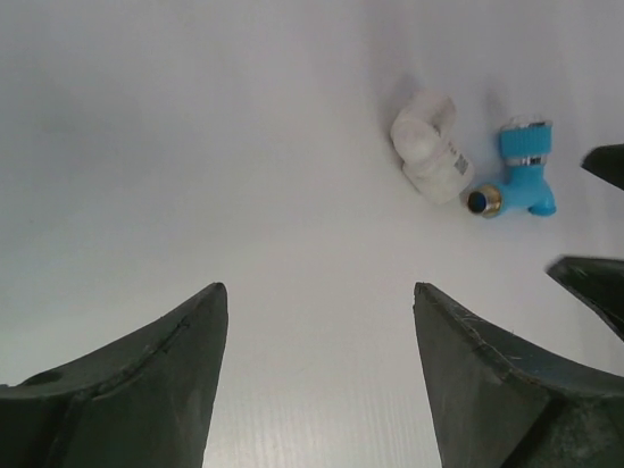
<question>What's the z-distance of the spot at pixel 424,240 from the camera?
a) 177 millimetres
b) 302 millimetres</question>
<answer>b)</answer>
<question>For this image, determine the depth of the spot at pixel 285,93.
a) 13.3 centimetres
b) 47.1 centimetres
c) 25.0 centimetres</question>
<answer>c)</answer>
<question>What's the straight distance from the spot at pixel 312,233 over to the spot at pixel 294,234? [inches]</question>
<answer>0.4 inches.</answer>
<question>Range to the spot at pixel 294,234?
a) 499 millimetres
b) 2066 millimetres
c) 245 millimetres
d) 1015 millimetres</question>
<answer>c)</answer>
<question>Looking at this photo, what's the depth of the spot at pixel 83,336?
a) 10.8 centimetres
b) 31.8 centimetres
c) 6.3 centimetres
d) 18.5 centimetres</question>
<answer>d)</answer>
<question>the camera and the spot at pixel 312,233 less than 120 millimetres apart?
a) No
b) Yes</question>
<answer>a)</answer>
